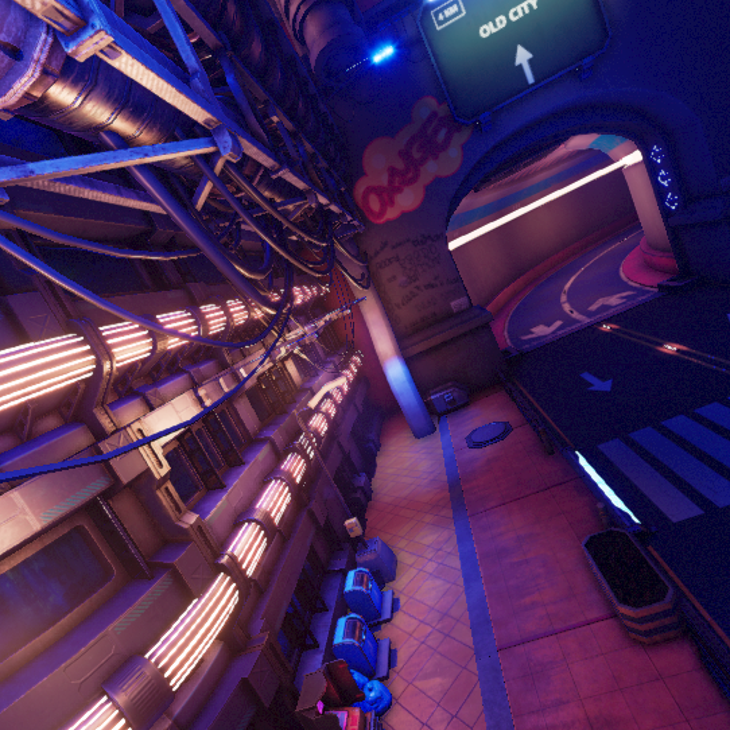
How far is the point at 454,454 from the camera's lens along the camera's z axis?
18.4 meters

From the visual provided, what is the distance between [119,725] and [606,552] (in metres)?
9.12

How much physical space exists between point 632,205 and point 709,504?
204ft

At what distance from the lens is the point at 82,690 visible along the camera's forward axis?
5788 mm

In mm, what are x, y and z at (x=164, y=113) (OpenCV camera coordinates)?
(-2463, -3094, 5408)

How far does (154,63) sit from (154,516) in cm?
659

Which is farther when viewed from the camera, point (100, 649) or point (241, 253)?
point (241, 253)

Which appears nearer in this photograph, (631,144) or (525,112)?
(525,112)

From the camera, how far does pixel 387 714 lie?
884 centimetres

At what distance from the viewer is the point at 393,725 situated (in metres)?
8.56

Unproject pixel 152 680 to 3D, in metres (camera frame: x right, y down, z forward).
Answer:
(-2.91, 4.35, 5.90)

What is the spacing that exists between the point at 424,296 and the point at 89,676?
21157mm

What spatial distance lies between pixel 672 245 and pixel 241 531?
98.3 ft

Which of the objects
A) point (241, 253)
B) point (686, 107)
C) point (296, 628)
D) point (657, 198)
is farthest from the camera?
point (657, 198)

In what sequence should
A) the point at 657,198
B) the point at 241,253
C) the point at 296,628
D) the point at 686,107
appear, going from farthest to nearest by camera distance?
1. the point at 657,198
2. the point at 686,107
3. the point at 241,253
4. the point at 296,628

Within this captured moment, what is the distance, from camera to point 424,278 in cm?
2386

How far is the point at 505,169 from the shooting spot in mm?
27283

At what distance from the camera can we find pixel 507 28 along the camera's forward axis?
66.5ft

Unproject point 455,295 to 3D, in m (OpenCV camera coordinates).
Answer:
(5.06, -3.83, 23.89)

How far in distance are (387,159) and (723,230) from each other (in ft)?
57.3

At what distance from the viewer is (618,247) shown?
47737 mm

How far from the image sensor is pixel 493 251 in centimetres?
4827

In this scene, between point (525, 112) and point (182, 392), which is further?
point (525, 112)
